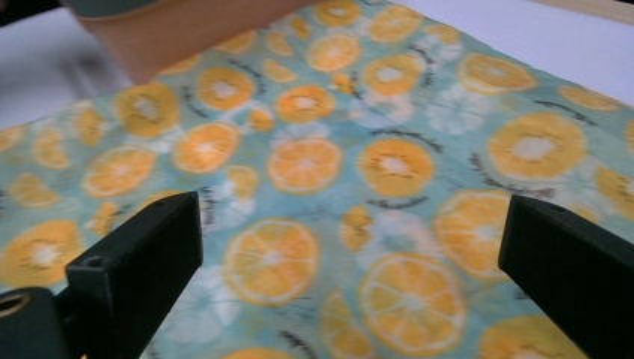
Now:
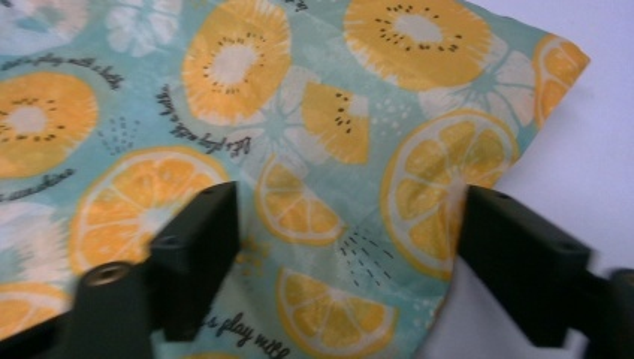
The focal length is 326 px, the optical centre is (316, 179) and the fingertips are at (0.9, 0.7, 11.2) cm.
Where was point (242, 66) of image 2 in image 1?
[541, 150]
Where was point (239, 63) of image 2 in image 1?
[538, 148]
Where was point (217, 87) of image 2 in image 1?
[519, 159]
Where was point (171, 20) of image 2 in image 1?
[477, 117]
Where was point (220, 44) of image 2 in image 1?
[520, 136]
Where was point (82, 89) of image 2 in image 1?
[420, 151]
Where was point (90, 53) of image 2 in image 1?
[418, 130]
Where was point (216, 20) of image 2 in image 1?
[516, 123]
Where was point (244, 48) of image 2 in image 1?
[542, 140]
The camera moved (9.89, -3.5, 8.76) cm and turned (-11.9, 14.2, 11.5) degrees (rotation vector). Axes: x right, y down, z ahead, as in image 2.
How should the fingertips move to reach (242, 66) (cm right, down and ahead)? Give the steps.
Match in image 1: (541, 150)
Lens distortion: small
Corrected for the turn = (541, 150) rotated by (11.9, -14.2, -11.5) degrees = (430, 53)
Parallax in x = 430 - 242 = 188 px
Pixels from centre = 430 - 316 = 114 px
Depth = (focal length * move right - pixels from centre * move ahead) / parallax = (326 * 9.89 - 114 * 8.76) / 188 = (3224.14 - 998.64) / 188 = 2225.5 / 188 = 11.8 cm
Right of the camera = (x - centre x) * depth / focal length = (242 - 316) * 11.8 / 326 = -2.7 cm
Down from the camera = (y - centre y) * depth / focal length = (66 - 179) * 11.8 / 326 = -4.1 cm
Offset = (right, down, depth) - fingertips = (-2.7, -4.1, 11.8) - (0.9, 0.7, 11.2) = (-3.6, -4.8, 0.6) cm
If I closed now, would that point be between the fingertips? no
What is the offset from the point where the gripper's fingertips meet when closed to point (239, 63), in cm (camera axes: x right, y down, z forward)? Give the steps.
Match in image 1: (538, 148)
Lens distortion: small
Corrected for the turn = (538, 148) rotated by (11.9, -14.2, -11.5) degrees = (427, 52)
Parallax in x = 427 - 239 = 188 px
Pixels from centre = 427 - 316 = 111 px
Depth = (focal length * move right - pixels from centre * move ahead) / parallax = (326 * 9.89 - 111 * 8.76) / 188 = (3224.14 - 972.36) / 188 = 2251.78 / 188 = 12.0 cm
Right of the camera = (x - centre x) * depth / focal length = (239 - 316) * 12.0 / 326 = -2.8 cm
Down from the camera = (y - centre y) * depth / focal length = (63 - 179) * 12.0 / 326 = -4.3 cm
Offset = (right, down, depth) - fingertips = (-2.8, -4.3, 12.0) - (0.9, 0.7, 11.2) = (-3.7, -5.0, 0.8) cm
If I closed now, would that point be between the fingertips? no
